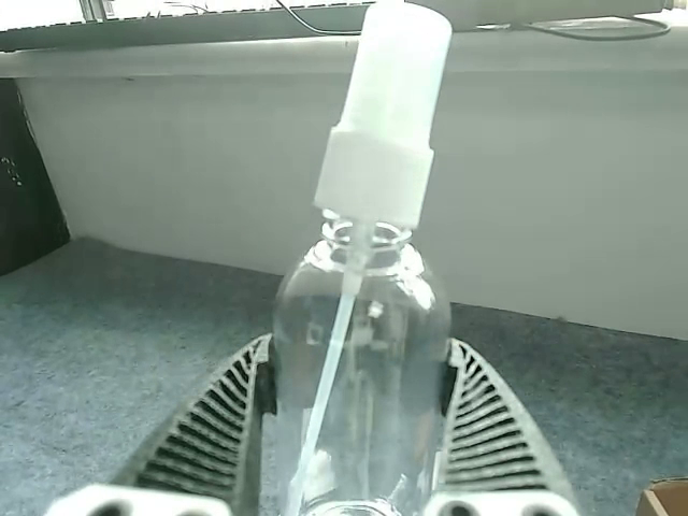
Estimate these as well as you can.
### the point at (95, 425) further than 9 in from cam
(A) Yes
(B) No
(A)

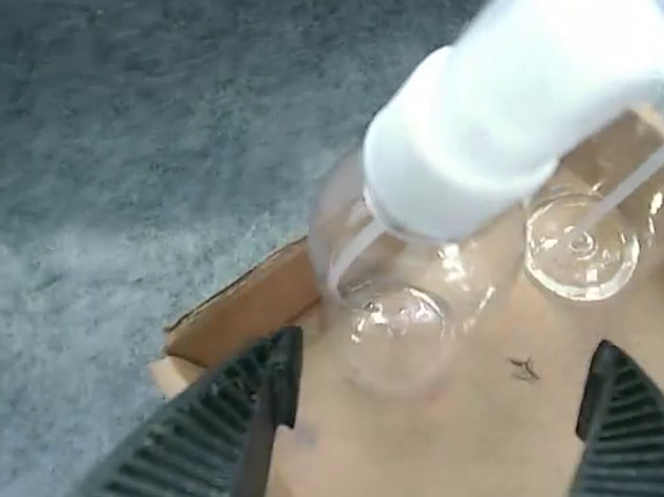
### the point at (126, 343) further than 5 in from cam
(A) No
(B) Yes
(B)

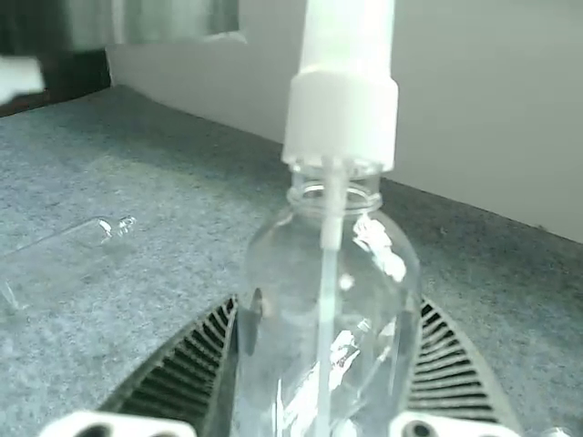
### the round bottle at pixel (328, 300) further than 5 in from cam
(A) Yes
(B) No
(B)

